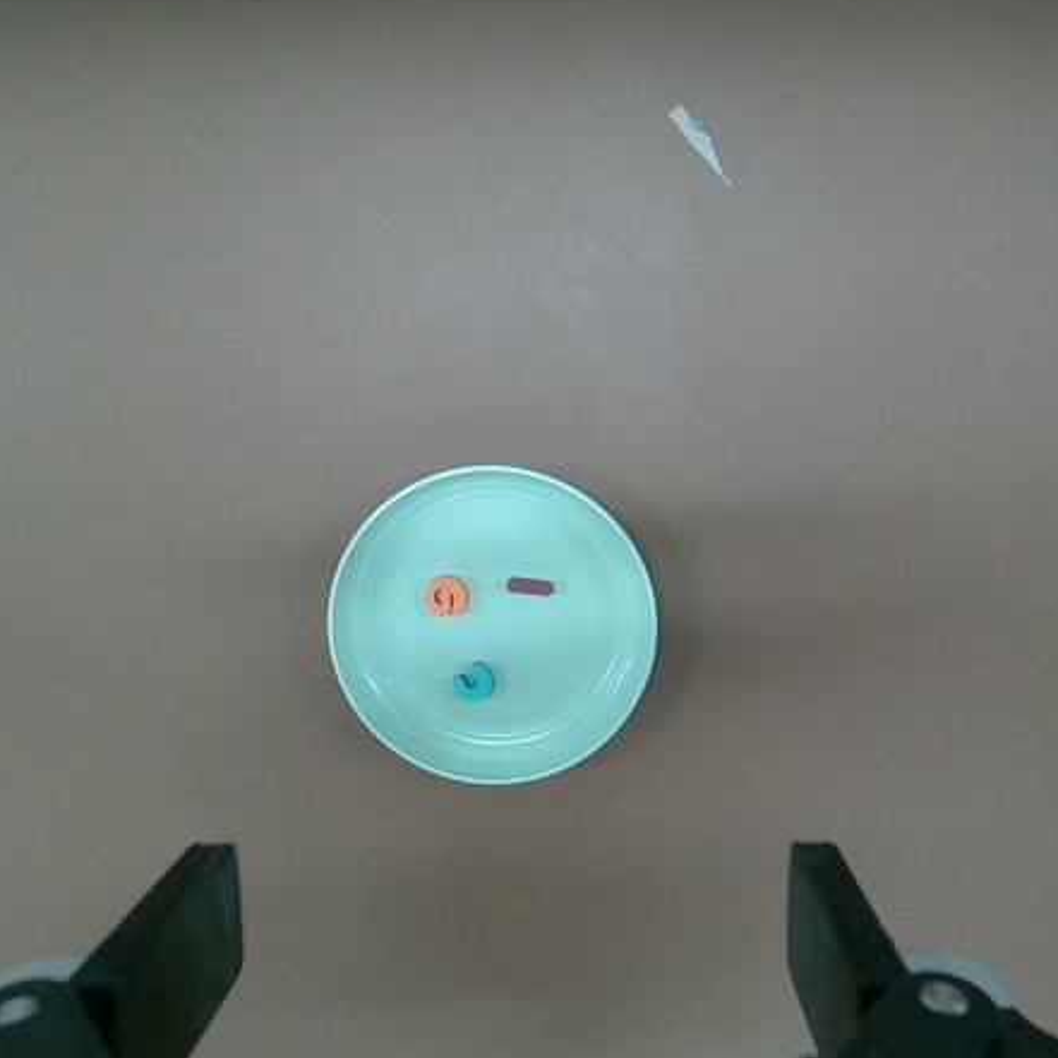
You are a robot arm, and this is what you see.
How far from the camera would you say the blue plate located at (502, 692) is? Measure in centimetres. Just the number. 58.5
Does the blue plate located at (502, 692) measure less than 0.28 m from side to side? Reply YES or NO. YES.
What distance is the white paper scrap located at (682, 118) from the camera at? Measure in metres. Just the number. 0.542
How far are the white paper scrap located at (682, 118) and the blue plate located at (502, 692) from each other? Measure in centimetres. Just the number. 36.3
